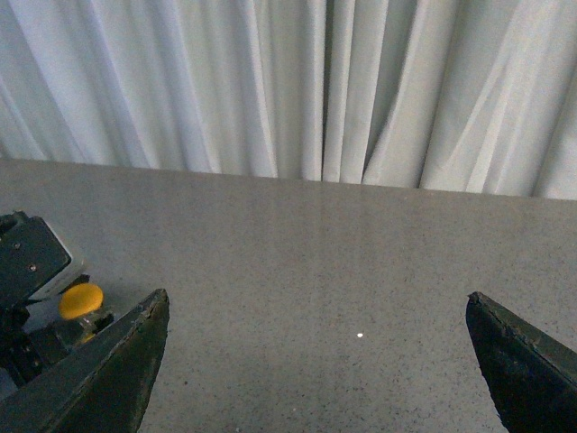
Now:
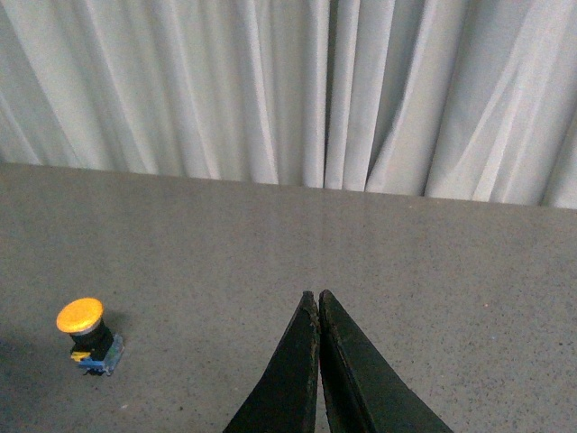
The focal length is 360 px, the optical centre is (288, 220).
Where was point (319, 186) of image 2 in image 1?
[317, 179]
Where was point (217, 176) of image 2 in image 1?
[218, 170]
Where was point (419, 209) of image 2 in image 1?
[414, 200]
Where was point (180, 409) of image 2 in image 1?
[185, 383]
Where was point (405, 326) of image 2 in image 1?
[398, 307]
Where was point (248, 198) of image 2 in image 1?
[248, 190]
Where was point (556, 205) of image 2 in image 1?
[546, 195]
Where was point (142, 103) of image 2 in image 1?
[145, 99]
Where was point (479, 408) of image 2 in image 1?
[466, 380]
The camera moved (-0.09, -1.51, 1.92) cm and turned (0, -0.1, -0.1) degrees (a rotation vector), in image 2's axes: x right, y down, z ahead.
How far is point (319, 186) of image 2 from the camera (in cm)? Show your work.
Match in image 1: (317, 179)
Lens distortion: small
Corrected for the turn = (317, 179) rotated by (0, 0.1, 0.1) degrees = (318, 179)
Parallax in y = 179 - 186 = -7 px, too small to triangulate
Depth by eye ≈ 66.1 cm
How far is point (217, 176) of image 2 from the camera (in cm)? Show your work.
Match in image 1: (218, 170)
Lens distortion: small
Corrected for the turn = (218, 170) rotated by (0, 0.1, 0.1) degrees = (219, 170)
Parallax in y = 170 - 176 = -6 px, too small to triangulate
Depth by eye ≈ 71.7 cm
